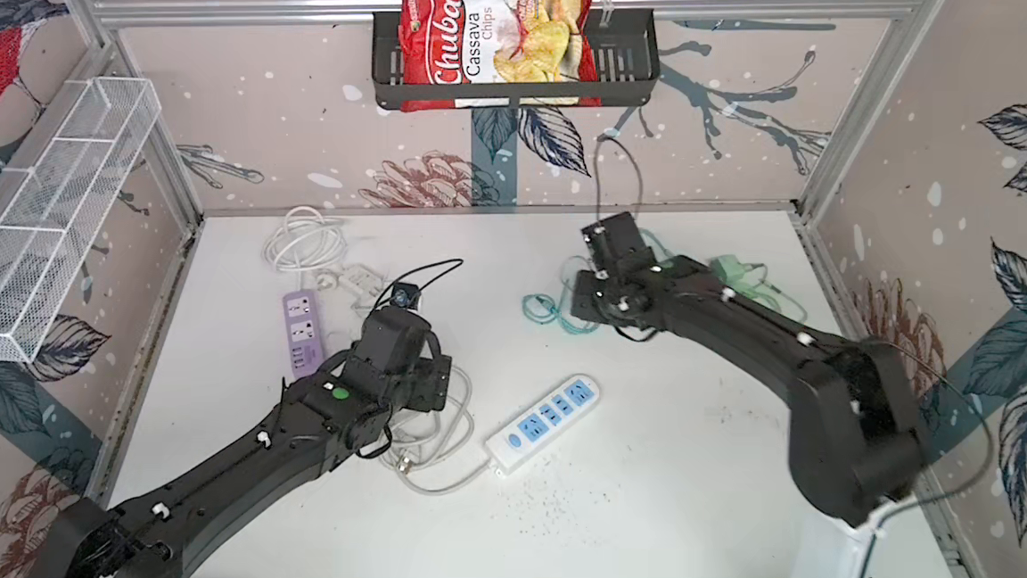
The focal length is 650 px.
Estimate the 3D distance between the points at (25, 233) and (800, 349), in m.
0.851
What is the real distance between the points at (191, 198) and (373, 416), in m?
0.824
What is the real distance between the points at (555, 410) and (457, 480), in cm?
17.2
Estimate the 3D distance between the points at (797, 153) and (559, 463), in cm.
75.4
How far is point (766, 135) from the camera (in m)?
1.179
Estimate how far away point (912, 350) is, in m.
1.002
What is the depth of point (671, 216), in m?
1.268
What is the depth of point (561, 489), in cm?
89.3
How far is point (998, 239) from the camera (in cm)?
83.5
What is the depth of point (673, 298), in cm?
66.7
